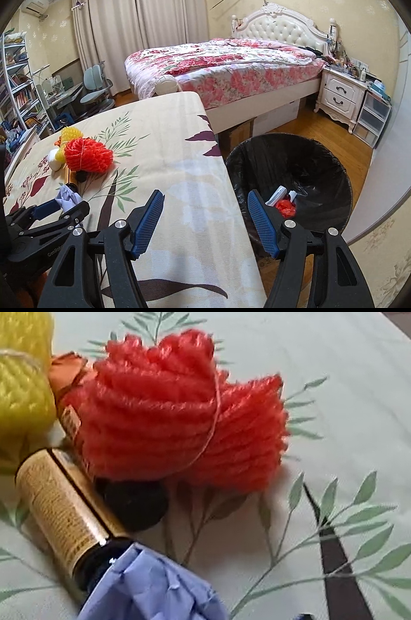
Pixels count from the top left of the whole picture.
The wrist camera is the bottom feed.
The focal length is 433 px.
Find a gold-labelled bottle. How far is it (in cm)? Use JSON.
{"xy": [67, 515], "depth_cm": 13.6}
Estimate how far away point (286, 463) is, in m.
0.179
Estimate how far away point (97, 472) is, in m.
0.138
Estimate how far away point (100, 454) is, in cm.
13.3
